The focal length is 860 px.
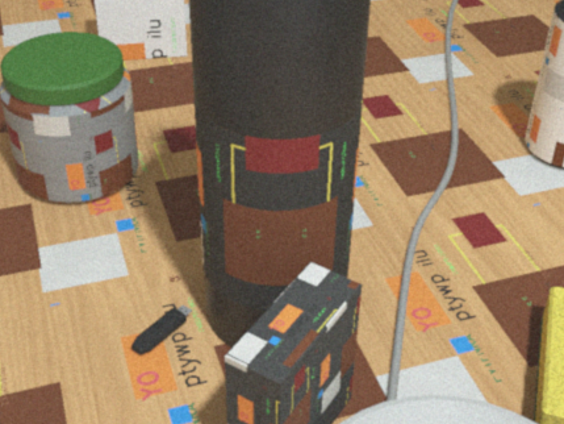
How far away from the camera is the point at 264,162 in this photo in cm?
42.4

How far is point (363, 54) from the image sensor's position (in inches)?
16.43

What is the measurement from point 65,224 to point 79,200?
2.1cm

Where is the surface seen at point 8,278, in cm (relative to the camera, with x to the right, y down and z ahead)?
(-17.7, 4.3, 56.3)

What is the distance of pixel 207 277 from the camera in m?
0.51

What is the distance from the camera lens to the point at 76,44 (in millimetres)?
612

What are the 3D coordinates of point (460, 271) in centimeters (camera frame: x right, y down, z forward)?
(11.9, 4.0, 57.3)

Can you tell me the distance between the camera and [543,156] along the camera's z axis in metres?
0.67

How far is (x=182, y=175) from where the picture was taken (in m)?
0.65

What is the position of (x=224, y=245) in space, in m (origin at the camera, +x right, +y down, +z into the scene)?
(-0.031, 0.018, 0.470)

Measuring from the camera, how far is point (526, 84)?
0.77 meters

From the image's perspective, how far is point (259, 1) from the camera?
372 mm

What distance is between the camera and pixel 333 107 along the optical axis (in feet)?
1.36
